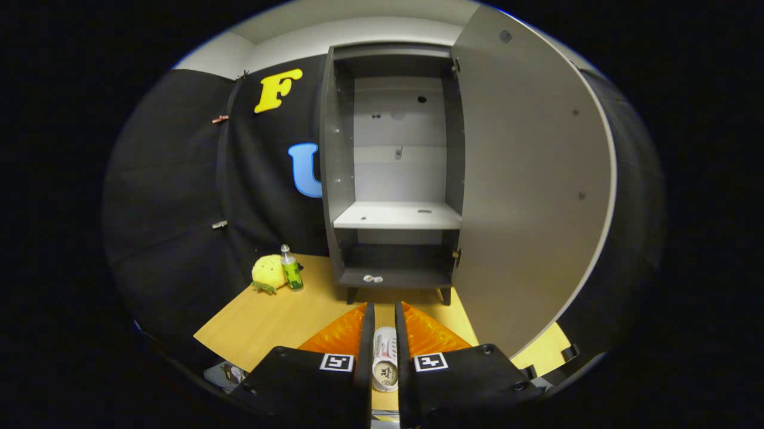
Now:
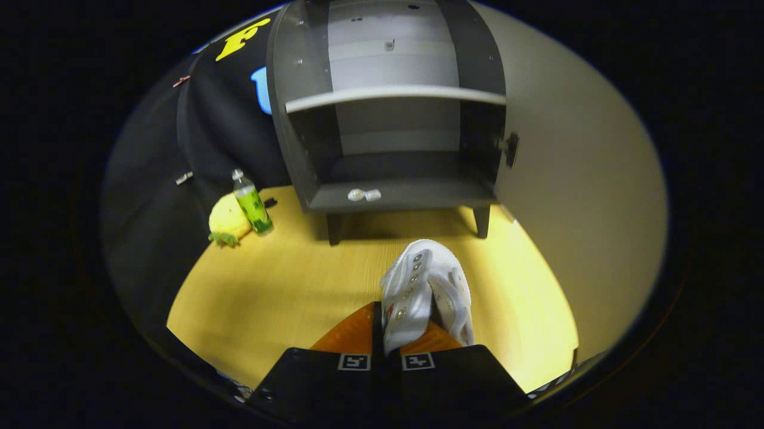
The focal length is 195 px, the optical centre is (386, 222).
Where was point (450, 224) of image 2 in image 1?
[427, 297]
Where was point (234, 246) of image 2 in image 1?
[271, 294]
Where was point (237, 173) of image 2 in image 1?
[285, 248]
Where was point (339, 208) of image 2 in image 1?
[357, 285]
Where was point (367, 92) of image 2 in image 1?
[380, 225]
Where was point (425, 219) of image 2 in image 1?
[411, 293]
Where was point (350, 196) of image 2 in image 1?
[364, 279]
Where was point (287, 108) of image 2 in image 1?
[334, 225]
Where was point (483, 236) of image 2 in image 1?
[448, 304]
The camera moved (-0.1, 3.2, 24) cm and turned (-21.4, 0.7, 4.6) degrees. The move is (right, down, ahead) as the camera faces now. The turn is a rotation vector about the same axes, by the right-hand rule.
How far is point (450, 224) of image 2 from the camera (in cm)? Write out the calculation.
Same point in image 1: (427, 297)
Lens distortion: too large to triangulate
Depth ≈ 44.3 cm
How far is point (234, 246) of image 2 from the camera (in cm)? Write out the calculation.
Same point in image 1: (271, 294)
Lens distortion: too large to triangulate
Depth ≈ 41.9 cm
